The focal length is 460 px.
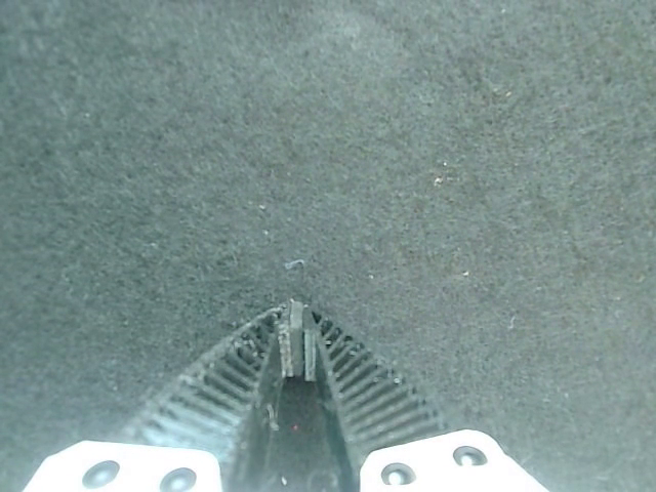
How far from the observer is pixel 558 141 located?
0.415 feet

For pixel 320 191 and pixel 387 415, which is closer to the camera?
pixel 387 415

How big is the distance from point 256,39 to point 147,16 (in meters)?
0.03

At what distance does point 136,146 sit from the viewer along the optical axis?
4.84 inches

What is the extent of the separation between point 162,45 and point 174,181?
0.116 feet

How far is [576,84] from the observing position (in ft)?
0.41

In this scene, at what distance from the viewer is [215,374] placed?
0.10 m

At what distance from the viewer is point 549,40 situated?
0.12m

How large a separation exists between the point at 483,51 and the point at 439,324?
0.243 feet

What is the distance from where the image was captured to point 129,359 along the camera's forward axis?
0.423ft

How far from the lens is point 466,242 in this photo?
0.13 meters

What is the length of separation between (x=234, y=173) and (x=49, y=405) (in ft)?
0.27

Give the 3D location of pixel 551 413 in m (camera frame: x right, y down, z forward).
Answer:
(0.065, 0.049, 0.133)

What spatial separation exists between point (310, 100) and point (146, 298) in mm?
70

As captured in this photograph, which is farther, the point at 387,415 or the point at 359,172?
the point at 359,172

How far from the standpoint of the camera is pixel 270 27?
122mm

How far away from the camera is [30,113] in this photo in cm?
12.2

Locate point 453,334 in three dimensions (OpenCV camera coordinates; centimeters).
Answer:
(3.7, 2.6, 13.1)

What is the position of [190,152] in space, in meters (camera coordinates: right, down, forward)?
(-0.035, -0.023, 0.124)

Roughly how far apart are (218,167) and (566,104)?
0.311 feet
